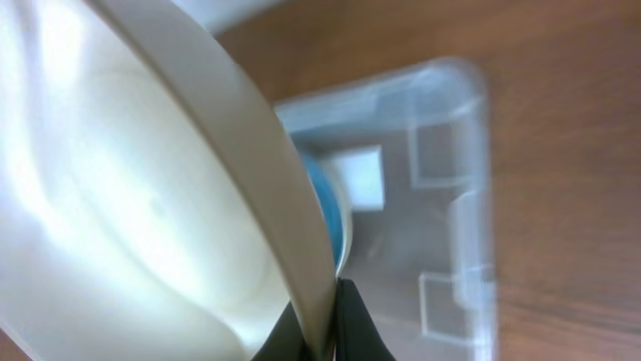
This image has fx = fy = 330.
Q: Camera distance of the point at 562,203?
A: 113.5 cm B: 57.6 cm C: 29.3 cm
A: C
Q: Find which of the point at 445,100 and the point at 316,110 lies farther from the camera.
A: the point at 316,110 B: the point at 445,100
A: A
Q: I want to know how far the point at 328,195 is from the camera.
A: 41.1 cm B: 74.5 cm
A: A
Q: Could you estimate how far the point at 246,65 is from the camera?
A: 54.7 cm B: 113.3 cm C: 26.4 cm
A: A
Q: Distance of the point at 368,125 from camera < 20 cm?
A: No B: Yes
A: A
